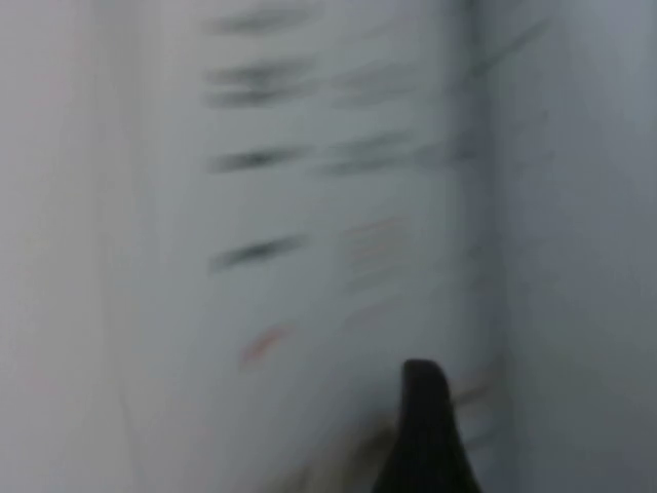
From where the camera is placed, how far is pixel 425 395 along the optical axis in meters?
0.097

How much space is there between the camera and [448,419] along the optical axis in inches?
3.58

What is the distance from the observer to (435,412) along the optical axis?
0.302ft

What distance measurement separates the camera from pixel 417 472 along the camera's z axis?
0.077m

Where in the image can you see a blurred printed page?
(258,205)
